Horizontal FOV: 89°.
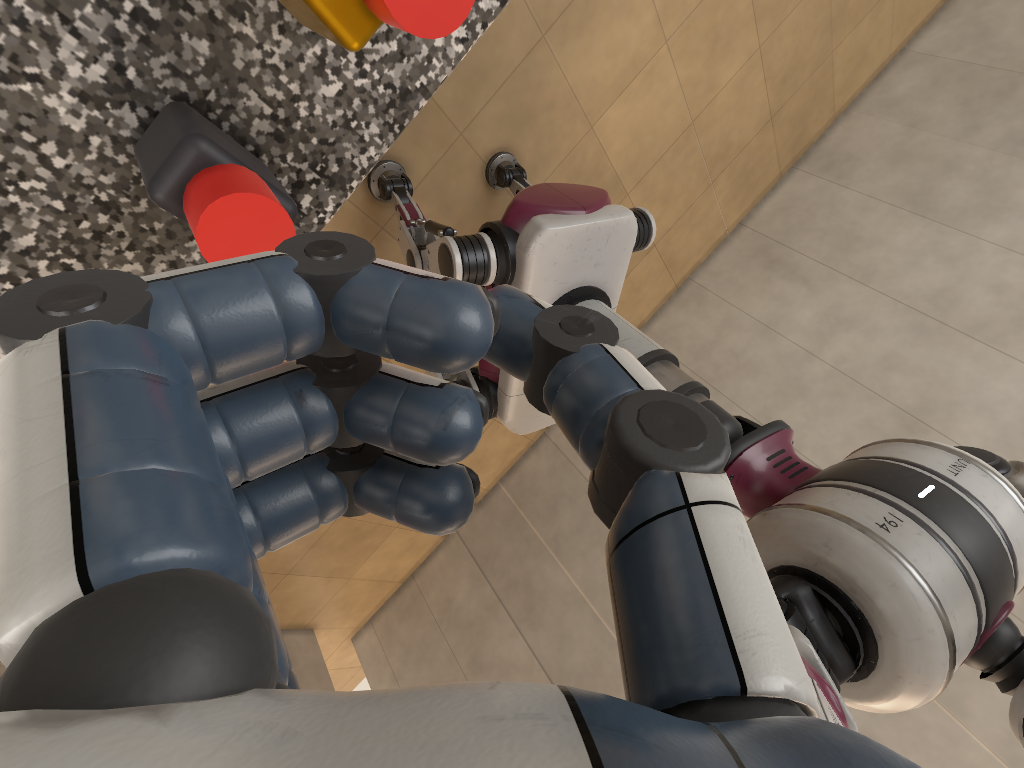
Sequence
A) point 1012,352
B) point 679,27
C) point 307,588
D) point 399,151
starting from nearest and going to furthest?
point 399,151 < point 679,27 < point 1012,352 < point 307,588

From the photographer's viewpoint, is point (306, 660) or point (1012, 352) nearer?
point (1012, 352)

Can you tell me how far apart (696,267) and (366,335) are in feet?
7.58

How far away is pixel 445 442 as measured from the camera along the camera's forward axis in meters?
0.10

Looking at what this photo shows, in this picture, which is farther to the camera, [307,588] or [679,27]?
[307,588]

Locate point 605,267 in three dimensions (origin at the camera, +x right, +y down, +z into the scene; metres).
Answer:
(0.180, -0.224, 1.007)

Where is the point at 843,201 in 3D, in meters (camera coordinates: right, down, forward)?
(1.257, -0.692, 1.982)

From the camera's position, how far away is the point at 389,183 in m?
1.18

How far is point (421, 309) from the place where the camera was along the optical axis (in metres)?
0.08

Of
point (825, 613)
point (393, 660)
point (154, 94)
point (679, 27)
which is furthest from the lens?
point (393, 660)

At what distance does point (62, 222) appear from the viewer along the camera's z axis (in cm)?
27.5

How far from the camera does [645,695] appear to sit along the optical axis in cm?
6.5

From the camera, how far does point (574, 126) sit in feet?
4.75

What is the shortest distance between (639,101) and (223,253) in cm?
158.3

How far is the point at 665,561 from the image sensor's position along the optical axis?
0.07m

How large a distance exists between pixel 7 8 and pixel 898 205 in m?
2.35

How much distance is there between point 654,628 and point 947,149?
8.220 ft

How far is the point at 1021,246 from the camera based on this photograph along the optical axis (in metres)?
1.64

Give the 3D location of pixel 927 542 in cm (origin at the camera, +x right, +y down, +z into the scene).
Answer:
(42.9, 16.4, 54.0)

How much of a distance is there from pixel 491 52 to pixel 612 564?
4.517 feet

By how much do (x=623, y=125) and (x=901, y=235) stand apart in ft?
3.63

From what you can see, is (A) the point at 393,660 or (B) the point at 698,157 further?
(A) the point at 393,660

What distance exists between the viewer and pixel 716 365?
2013 millimetres
